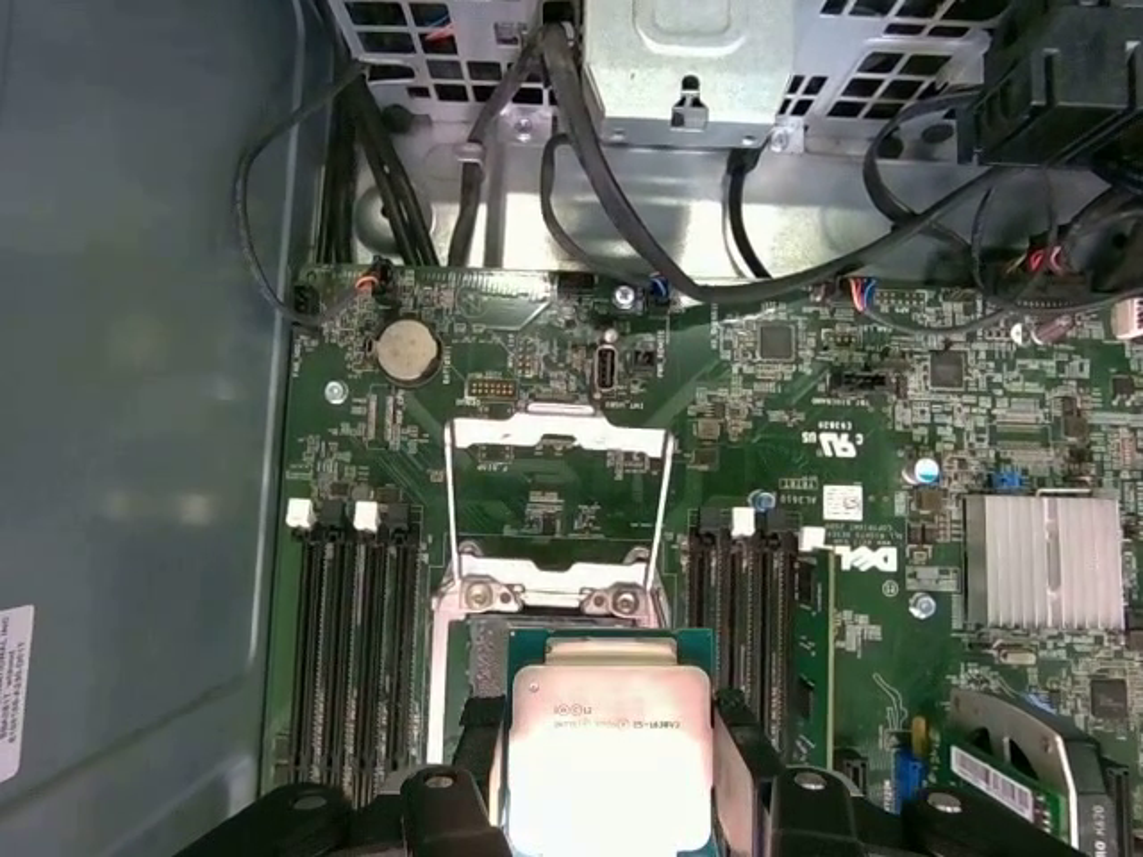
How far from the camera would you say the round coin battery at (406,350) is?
Approx. 231 millimetres.
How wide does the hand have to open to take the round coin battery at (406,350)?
Approx. 22 millimetres.
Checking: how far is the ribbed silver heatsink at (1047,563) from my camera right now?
Approx. 221 millimetres.
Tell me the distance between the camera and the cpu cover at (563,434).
Approx. 234 millimetres.
